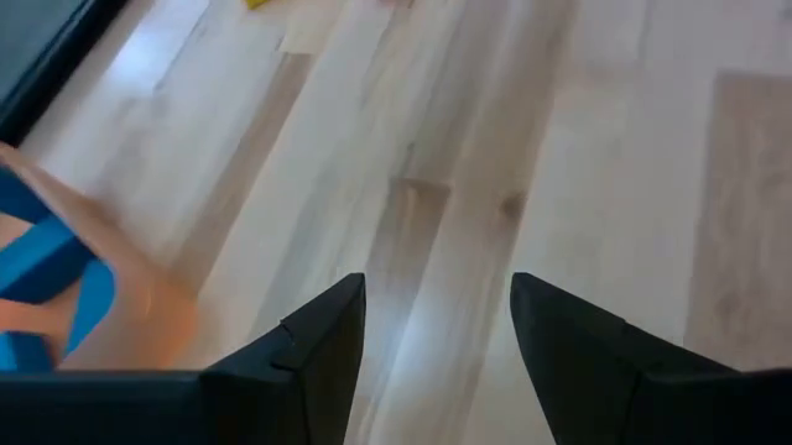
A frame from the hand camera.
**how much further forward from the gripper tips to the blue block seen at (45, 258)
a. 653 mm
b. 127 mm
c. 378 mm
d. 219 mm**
b

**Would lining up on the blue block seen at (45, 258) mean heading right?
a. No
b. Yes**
a

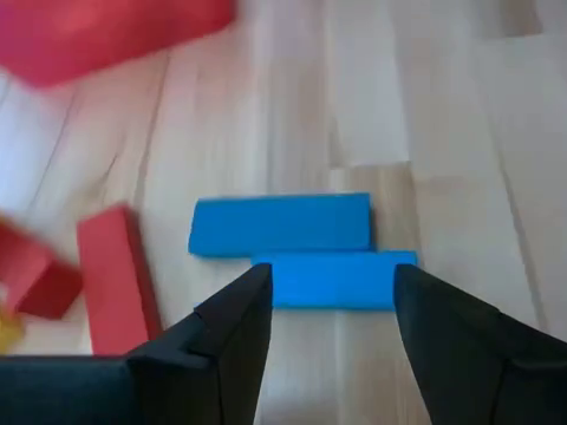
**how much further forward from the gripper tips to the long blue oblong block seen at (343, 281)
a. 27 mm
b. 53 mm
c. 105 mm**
b

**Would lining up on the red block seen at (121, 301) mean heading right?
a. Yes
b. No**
b

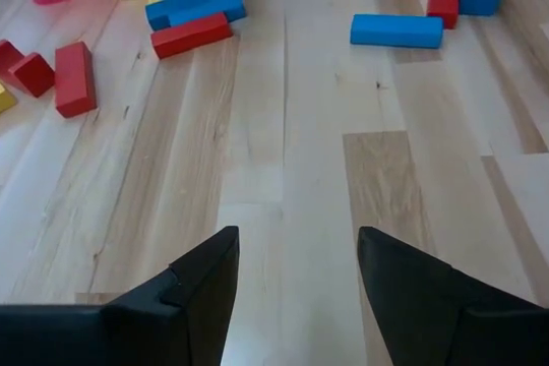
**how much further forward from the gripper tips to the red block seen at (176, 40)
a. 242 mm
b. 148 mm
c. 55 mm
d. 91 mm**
a

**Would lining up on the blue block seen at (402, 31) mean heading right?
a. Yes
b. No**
a

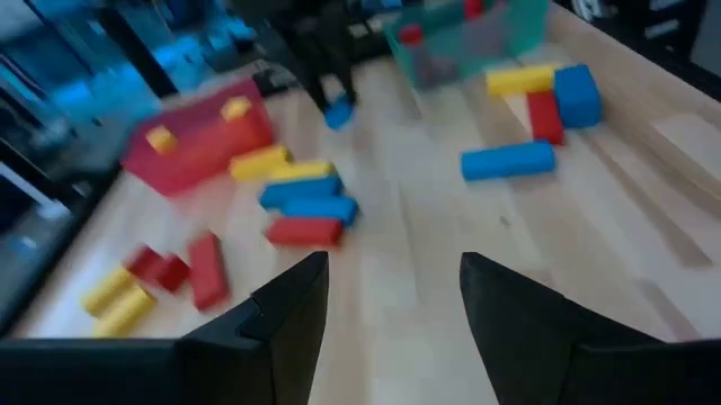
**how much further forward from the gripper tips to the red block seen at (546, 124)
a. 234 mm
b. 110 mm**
a

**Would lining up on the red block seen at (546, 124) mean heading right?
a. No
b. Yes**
b

